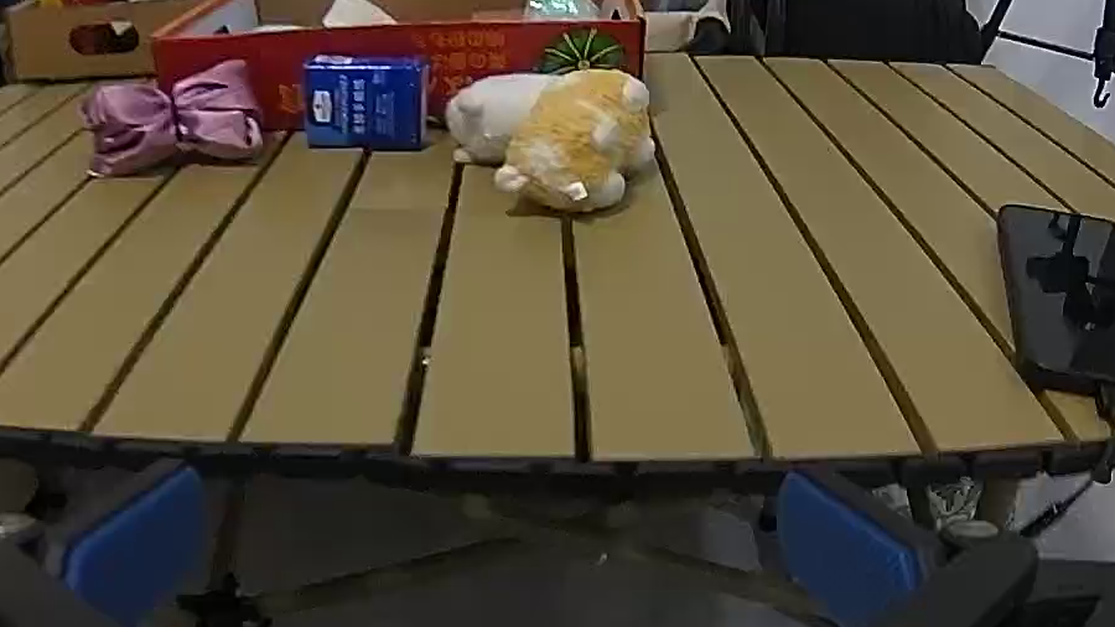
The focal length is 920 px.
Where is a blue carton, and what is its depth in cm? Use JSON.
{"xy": [363, 102], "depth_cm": 55.5}
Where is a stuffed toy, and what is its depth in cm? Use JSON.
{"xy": [569, 157], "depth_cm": 44.3}
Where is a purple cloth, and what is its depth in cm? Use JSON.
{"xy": [212, 118], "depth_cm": 53.7}
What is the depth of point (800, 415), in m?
0.307
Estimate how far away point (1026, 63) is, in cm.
127.6
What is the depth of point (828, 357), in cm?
34.0
